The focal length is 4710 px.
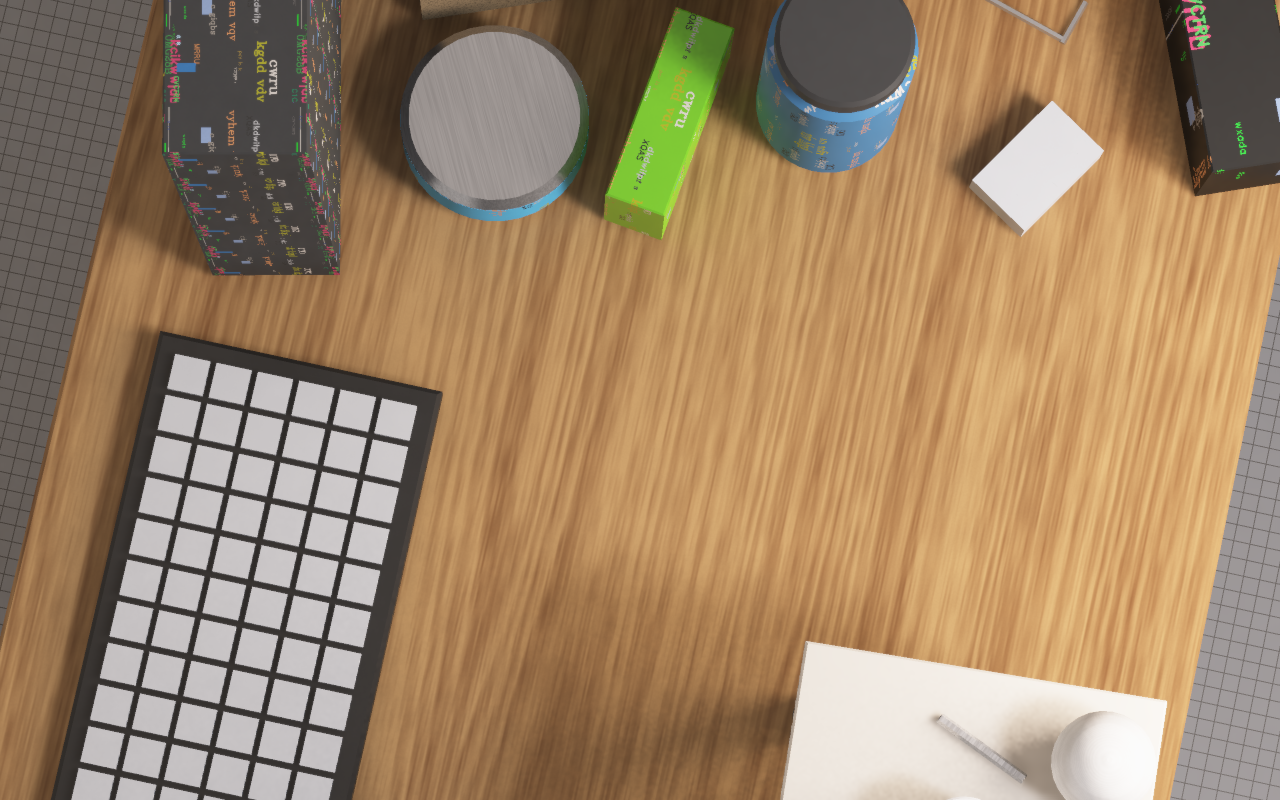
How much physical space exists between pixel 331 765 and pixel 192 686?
7.1 centimetres

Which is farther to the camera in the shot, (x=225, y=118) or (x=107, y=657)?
(x=107, y=657)

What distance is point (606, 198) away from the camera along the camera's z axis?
2.089 meters

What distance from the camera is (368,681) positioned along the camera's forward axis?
2094mm

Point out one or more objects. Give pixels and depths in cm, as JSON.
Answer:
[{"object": "can", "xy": [494, 123], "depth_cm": 211.1}]

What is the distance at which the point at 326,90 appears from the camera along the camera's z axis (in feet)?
6.590

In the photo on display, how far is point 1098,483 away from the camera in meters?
2.127

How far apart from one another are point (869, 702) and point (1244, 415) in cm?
28.0

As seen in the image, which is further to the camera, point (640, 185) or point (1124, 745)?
point (640, 185)

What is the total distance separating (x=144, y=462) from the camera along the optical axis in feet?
6.912

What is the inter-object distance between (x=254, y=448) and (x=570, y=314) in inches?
6.14

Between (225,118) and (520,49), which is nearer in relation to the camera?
(225,118)

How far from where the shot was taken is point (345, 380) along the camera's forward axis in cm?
211.4

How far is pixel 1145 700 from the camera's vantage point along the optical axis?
1.957 meters

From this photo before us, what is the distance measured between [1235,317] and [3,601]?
3.241 ft

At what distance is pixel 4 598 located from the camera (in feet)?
9.382

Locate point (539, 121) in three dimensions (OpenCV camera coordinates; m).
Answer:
(-0.045, -0.125, 2.111)

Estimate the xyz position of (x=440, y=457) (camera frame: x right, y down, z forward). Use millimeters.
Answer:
(-90, 26, 2124)
